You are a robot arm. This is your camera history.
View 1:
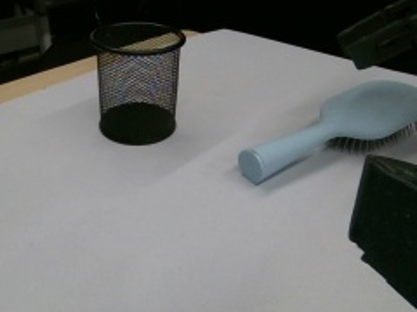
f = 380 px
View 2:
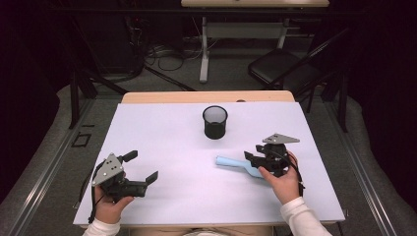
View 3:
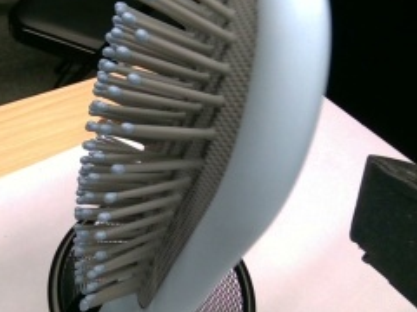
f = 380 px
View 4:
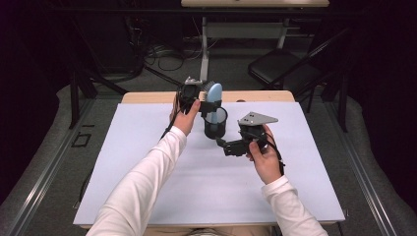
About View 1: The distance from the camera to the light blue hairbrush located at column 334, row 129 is 378 mm.
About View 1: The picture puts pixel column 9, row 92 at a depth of 496 mm.
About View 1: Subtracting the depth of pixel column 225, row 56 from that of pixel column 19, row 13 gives 1439 mm.
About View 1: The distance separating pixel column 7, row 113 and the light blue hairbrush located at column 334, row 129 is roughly 350 mm.
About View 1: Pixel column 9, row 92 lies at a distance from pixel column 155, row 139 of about 262 mm.
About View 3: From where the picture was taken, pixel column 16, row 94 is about 1217 mm away.
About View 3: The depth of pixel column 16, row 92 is 1221 mm.
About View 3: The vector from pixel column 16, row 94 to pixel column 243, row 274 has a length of 1268 mm.
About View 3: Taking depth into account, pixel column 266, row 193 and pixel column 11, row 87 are 1380 mm apart.
